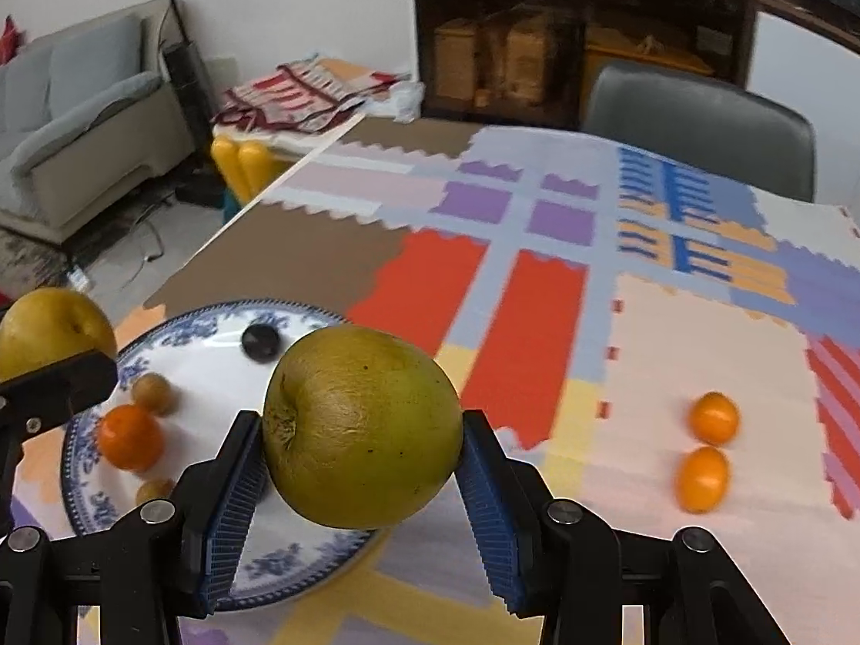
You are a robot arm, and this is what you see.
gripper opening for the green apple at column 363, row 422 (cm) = 4.3
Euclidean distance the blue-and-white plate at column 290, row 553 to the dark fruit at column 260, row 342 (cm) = 13.6
